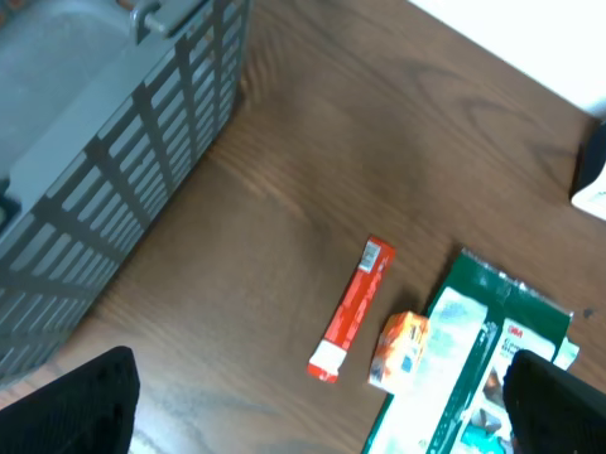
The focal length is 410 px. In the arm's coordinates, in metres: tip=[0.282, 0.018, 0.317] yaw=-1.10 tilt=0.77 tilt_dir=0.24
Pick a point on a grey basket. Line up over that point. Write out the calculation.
Grey basket: pixel (23, 264)
Spot straight below the gripper: (251, 353)
Error right in the image ≈ -0.128 m
Error up in the image ≈ 0.045 m
Image right, in the arm's axes = (cos(yaw), sin(yaw)) = (cos(-1.10), sin(-1.10)) = (0.454, -0.891)
Image up, in the arm's axes = (-sin(yaw), cos(yaw)) = (0.891, 0.454)
Move = error right × image right + error up × image up = -0.128 × (0.454, -0.891) + 0.045 × (0.891, 0.454) = (-0.018, 0.134) m
Target = tip + move = (0.282, 0.018) + (-0.018, 0.134) = (0.264, 0.152) m
Length of the move = √((-0.018)² + 0.134²) = 0.135 m
Lined up already (within 0.02 m)? 0.135 ≥ 0.02, so no
